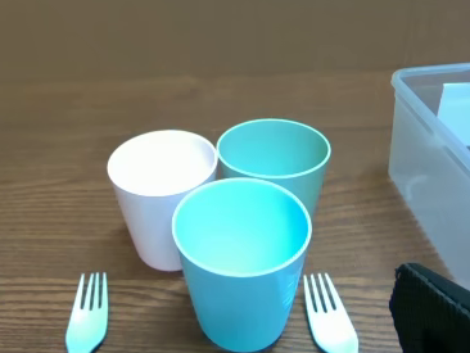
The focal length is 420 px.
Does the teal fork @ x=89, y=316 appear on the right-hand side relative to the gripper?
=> No.
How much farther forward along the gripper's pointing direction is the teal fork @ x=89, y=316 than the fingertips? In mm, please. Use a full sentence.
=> For the fingertips to be even with the teal fork @ x=89, y=316, the arm must advance 121 millimetres.
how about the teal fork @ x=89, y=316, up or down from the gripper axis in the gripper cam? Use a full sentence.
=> For pointing at the teal fork @ x=89, y=316, the required shift in the wrist image is down.
